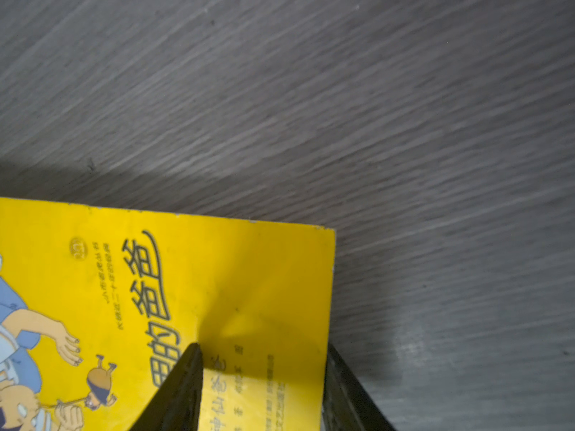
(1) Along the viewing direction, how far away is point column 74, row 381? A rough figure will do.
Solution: about 10 centimeters
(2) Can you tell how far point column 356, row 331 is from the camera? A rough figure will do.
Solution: about 9 centimeters
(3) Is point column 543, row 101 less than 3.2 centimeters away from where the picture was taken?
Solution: no
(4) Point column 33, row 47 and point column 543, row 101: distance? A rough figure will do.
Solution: about 20 centimeters
